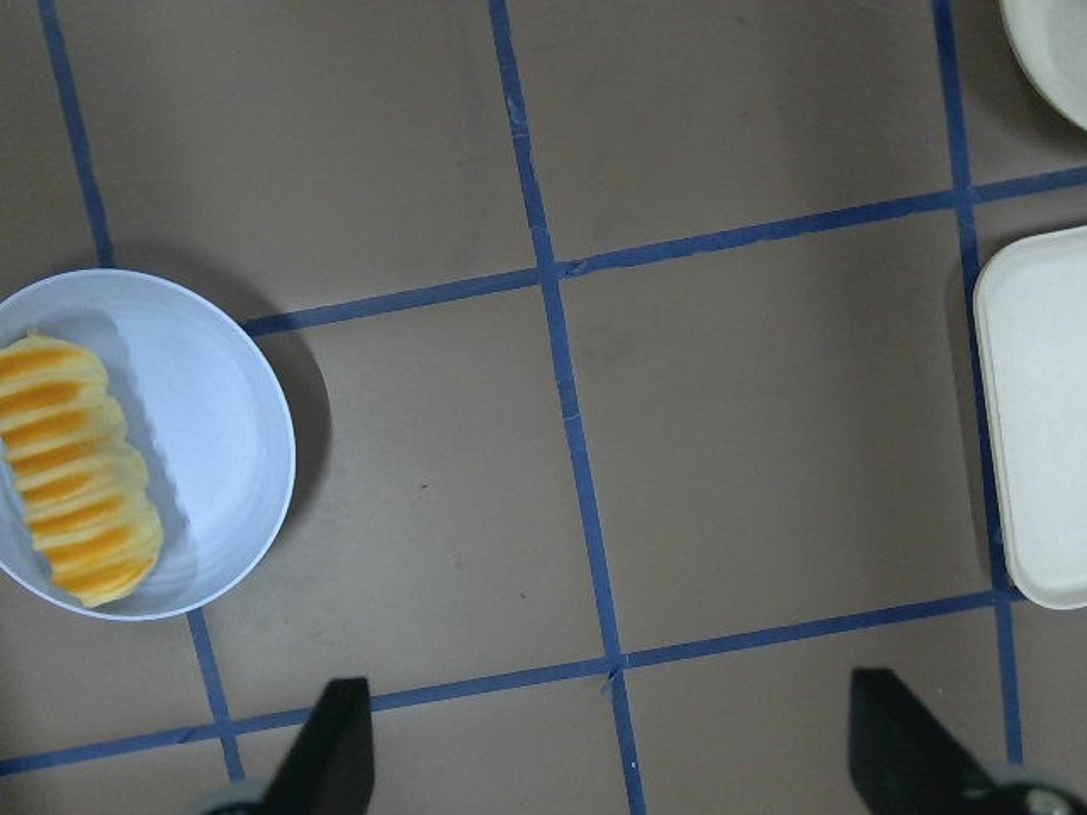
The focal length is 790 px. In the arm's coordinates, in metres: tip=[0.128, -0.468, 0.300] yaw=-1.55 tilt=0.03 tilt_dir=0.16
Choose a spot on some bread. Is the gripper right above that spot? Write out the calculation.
Bread: at (70, 467)
Going straight down, the gripper lands at: (571, 463)
Error right in the picture: about -0.270 m
Error up in the picture: about 0.011 m
Picture right, in the arm's axes = (cos(yaw), sin(yaw)) = (cos(-1.55), sin(-1.55)) = (0.021, -1.000)
Picture up, in the arm's axes = (-sin(yaw), cos(yaw)) = (1.000, 0.021)
Move = error right * picture right + error up * picture up = -0.270 * (0.021, -1.000) + 0.011 * (1.000, 0.021) = (0.005, 0.270) m
Goal = tip + move = (0.128, -0.468) + (0.005, 0.270) = (0.133, -0.198) m
Length of the move = sqrt(0.005^2 + 0.270^2) = 0.270 m
Lined up (within 0.02 m)? 0.270 >= 0.02, so no
